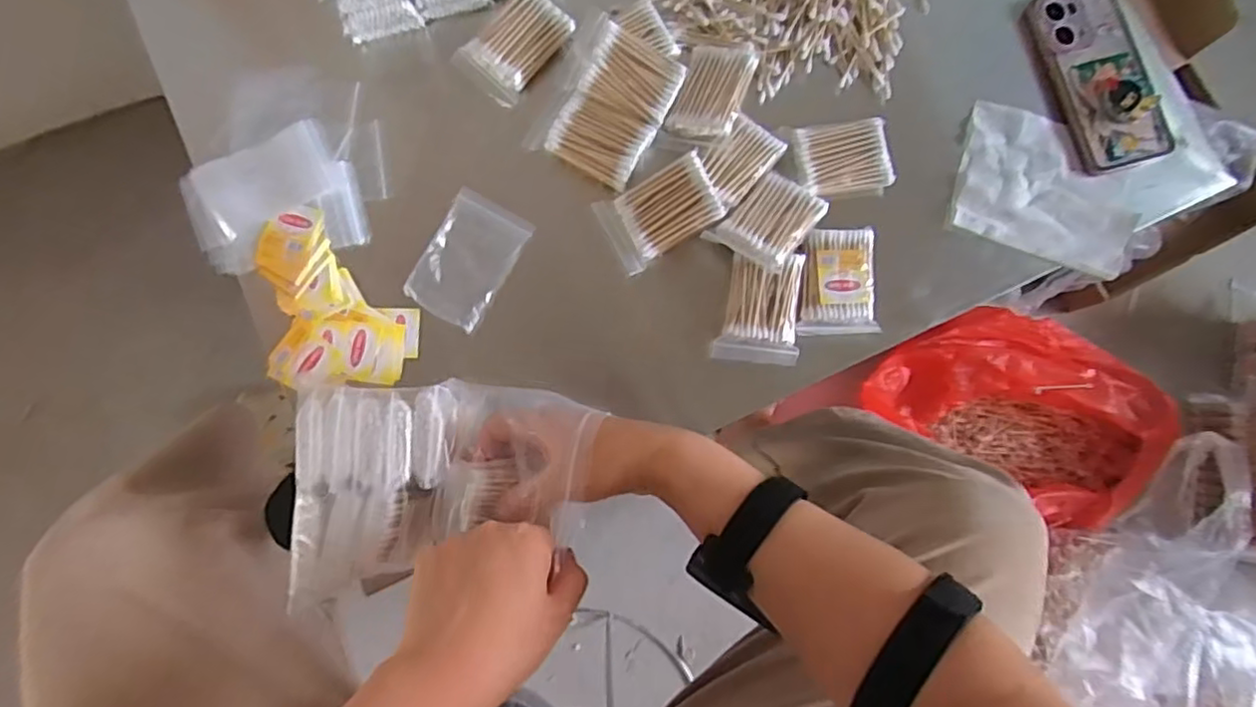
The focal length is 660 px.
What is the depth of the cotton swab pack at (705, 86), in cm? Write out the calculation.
Edges: (730, 47), (695, 138)
Actual size ≈ 7.8 cm
Apparent size = √((730 - 695)² + (138 - 47)²) = 97 px
Distance = focal length · actual size / apparent size = 660 · 7.8 / 97 = 53.1 cm
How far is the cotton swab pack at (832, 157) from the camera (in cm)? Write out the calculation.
Edges: (793, 167), (890, 154)
Actual size ≈ 7.9 cm
Apparent size = √((890 - 793)² + (167 - 154)²) = 98 px
Distance = focal length · actual size / apparent size = 660 · 7.9 / 98 = 53.2 cm
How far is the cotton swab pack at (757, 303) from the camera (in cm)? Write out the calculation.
Edges: (739, 254), (739, 361)
Actual size ≈ 8.3 cm
Apparent size = 361 - 254 = 107 px
Distance = focal length · actual size / apparent size = 660 · 8.3 / 107 = 51.2 cm
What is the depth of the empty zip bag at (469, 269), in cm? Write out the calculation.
Edges: (499, 205), (434, 316)
Actual size ≈ 10.1 cm
Apparent size = √((499 - 434)² + (316 - 205)²) = 129 px
Distance = focal length · actual size / apparent size = 660 · 10.1 / 129 = 51.7 cm
